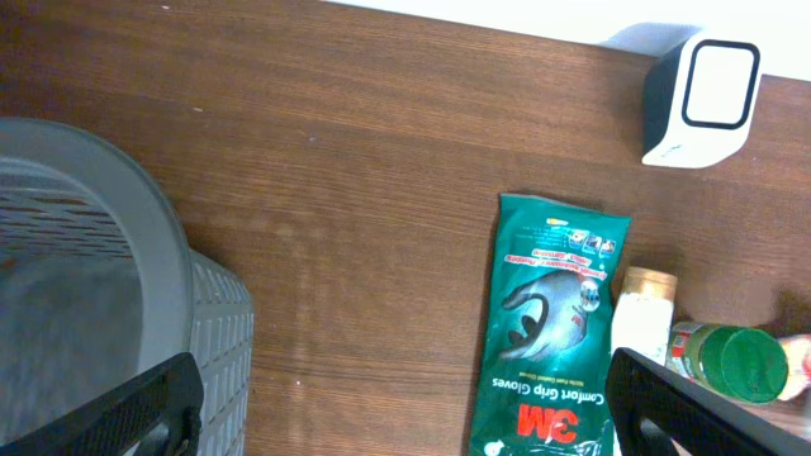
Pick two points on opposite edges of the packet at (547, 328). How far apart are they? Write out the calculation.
Actual span ≈ 12.6 cm
Edge pixels: (488, 324), (609, 334)
Apparent span = √((609 − 488)² + (334 − 324)²) = 121 px
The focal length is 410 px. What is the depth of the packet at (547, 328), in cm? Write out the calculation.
Depth = focal length × actual span ÷ apparent span = 410 × 12.6 ÷ 121 = 42.7 cm
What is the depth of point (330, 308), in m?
0.43
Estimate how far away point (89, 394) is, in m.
0.38
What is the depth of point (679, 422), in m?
0.07
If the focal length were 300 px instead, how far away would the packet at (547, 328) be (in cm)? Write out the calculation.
Depth = focal length × actual span ÷ apparent span = 300 × 12.6 ÷ 121 = 31.2 cm
